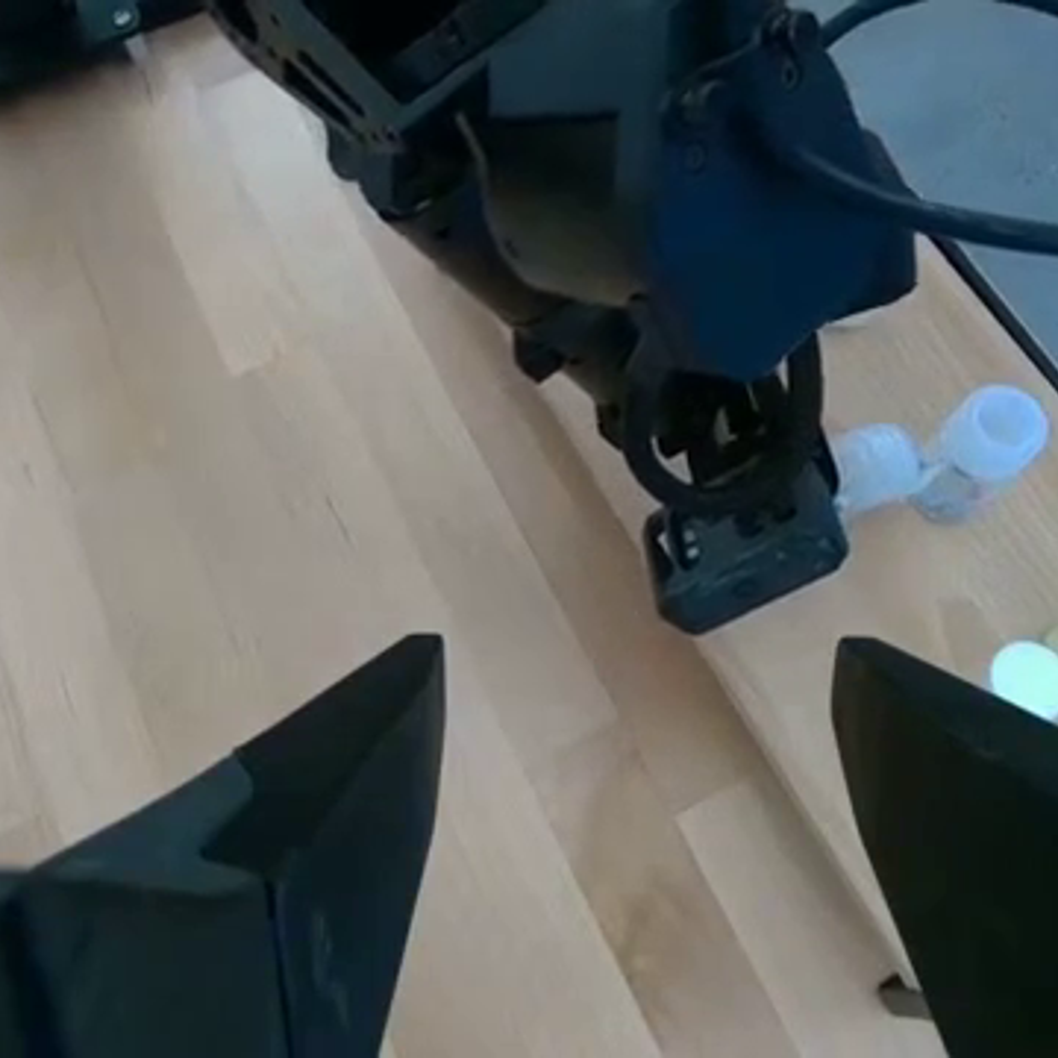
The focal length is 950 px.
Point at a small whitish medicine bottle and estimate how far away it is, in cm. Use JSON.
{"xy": [994, 436], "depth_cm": 34.3}
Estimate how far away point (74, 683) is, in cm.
42.6
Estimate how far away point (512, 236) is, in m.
0.20
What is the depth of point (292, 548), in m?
0.45
